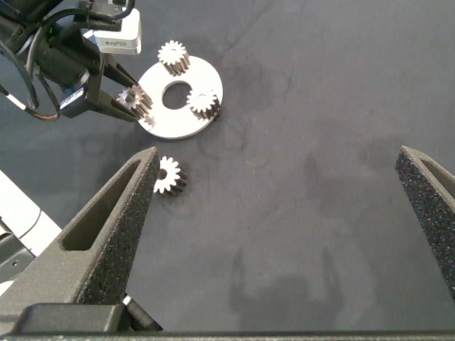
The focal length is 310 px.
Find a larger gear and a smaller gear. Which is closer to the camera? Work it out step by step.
Larger gear: pixel (135, 99), depth ≈ 42.1 cm
Smaller gear: pixel (172, 56), depth ≈ 46.7 cm
Compare the depths: 42.1 < 46.7
Answer: larger gear
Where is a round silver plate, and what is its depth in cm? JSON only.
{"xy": [172, 124], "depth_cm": 44.9}
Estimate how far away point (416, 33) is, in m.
0.45
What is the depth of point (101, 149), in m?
0.46
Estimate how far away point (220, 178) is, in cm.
42.4
